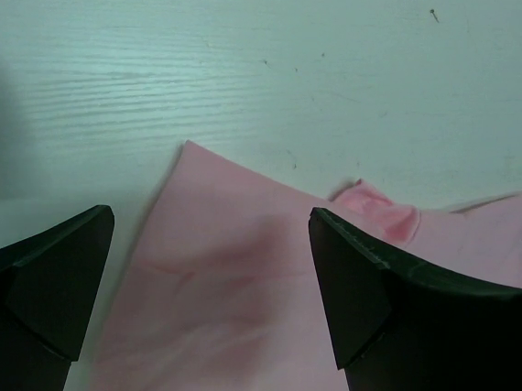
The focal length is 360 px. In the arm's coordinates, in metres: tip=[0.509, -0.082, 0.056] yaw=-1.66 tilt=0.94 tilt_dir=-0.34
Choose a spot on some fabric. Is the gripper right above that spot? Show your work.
Fabric: at (217, 310)
Going straight down, the gripper lands at: (188, 207)
Error right in the image ≈ 0.016 m
Error up in the image ≈ -0.056 m
Image right, in the arm's axes = (cos(yaw), sin(yaw)) = (cos(-1.66), sin(-1.66)) = (-0.089, -0.996)
Image up, in the arm's axes = (-sin(yaw), cos(yaw)) = (0.996, -0.089)
Move = error right × image right + error up × image up = 0.016 × (-0.089, -0.996) + (-0.056) × (0.996, -0.089) = (-0.057, -0.011) m
Target = tip + move = (0.509, -0.082) + (-0.057, -0.011) = (0.452, -0.093) m
Distance to move = √((-0.057)² + (-0.011)²) = 0.058 m
Lined up (within 0.02 m)? 0.058 ≥ 0.02, so no
